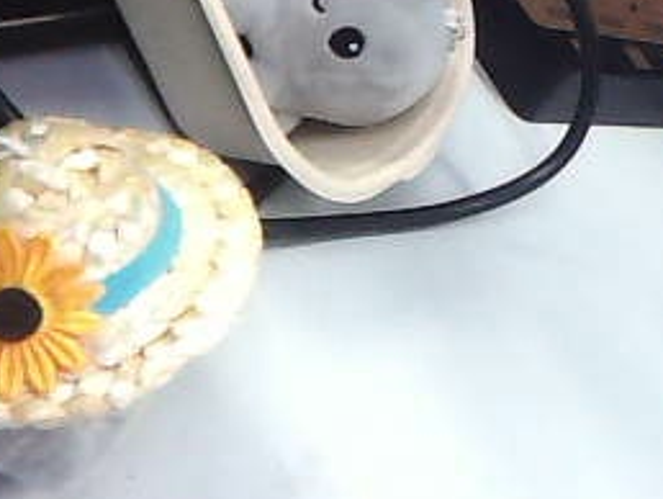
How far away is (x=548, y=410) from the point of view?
0.368 m

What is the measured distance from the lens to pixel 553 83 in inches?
18.40

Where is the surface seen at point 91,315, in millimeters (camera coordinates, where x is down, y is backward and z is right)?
(11, -214, -41)

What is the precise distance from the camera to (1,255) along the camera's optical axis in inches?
8.24

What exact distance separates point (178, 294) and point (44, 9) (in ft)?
0.412

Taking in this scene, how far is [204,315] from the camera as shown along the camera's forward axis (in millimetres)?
224

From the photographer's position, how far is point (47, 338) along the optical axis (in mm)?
212

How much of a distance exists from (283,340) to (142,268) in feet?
0.345

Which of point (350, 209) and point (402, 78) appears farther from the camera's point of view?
point (350, 209)

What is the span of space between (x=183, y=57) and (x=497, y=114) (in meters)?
0.214

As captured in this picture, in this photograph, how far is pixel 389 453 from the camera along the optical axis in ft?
1.044

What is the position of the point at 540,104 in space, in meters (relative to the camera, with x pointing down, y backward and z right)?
(-0.059, -0.474, 0.086)

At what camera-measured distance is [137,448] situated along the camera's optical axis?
275 millimetres

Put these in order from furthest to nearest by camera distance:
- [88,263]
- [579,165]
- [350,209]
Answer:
[579,165], [350,209], [88,263]

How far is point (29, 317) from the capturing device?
0.209m

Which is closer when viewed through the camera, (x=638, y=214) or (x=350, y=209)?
(x=350, y=209)

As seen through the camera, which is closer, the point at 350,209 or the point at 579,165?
the point at 350,209

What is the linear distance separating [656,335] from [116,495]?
0.236 meters

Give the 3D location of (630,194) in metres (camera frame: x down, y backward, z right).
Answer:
(-0.023, -0.492, 0.128)

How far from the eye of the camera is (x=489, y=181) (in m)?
0.433

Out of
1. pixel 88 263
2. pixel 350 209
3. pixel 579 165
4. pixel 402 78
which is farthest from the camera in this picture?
pixel 579 165

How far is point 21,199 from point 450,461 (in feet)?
0.525
